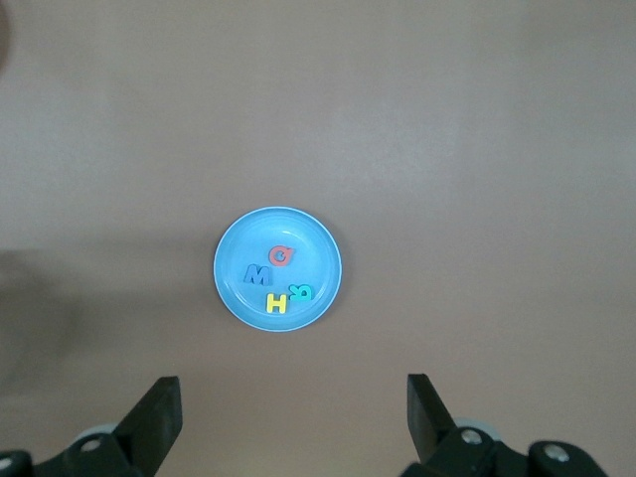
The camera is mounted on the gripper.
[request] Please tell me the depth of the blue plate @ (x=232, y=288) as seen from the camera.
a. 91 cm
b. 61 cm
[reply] b
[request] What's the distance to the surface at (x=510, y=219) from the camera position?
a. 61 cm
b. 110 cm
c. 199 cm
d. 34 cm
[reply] a
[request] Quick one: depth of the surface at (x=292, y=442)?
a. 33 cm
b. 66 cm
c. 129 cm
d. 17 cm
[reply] b
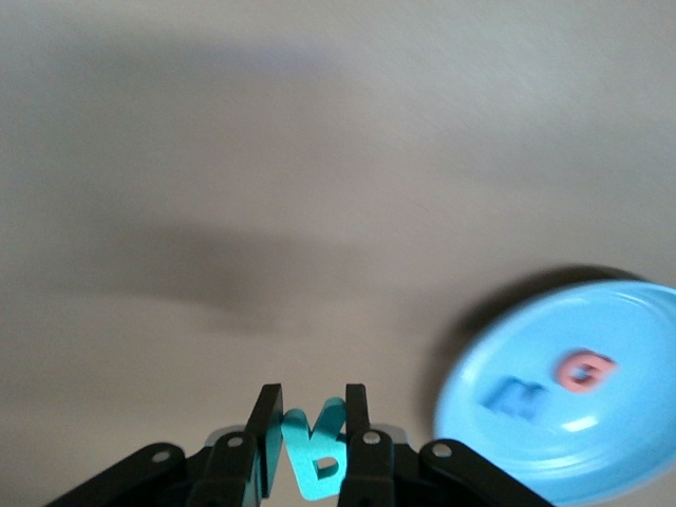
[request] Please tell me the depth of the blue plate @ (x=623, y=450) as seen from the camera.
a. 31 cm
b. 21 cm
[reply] a
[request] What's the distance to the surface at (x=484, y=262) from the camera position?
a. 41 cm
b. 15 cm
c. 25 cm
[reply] c
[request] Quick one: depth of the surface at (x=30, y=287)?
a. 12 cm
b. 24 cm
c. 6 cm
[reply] b
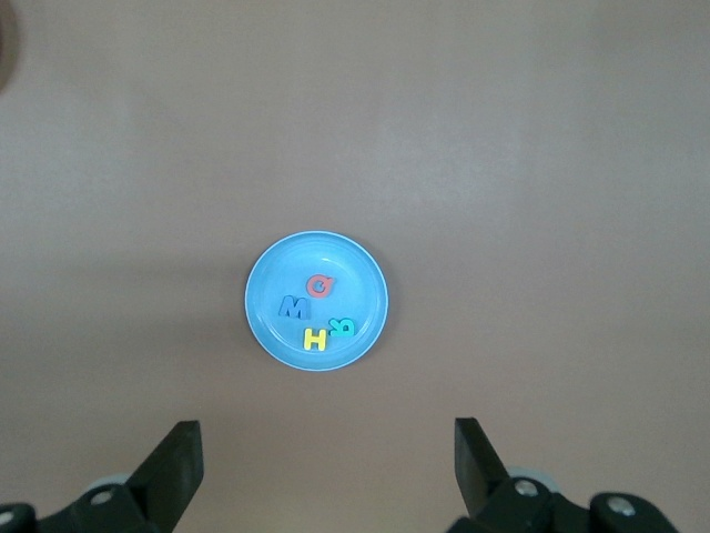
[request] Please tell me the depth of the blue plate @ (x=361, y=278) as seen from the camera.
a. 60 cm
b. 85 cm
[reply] a
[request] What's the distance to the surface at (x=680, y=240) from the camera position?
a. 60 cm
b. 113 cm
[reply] a
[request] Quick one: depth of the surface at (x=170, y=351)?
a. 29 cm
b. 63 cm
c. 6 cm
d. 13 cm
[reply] b
